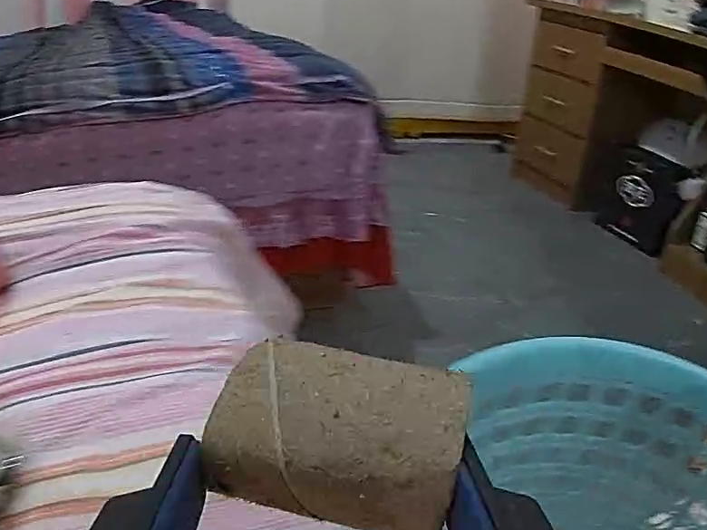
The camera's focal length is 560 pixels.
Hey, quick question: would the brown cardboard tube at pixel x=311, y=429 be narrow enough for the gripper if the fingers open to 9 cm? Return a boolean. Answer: true
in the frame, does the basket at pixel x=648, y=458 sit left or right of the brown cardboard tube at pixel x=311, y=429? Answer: right
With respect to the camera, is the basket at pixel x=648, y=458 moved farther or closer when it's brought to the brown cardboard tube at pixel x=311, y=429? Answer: closer
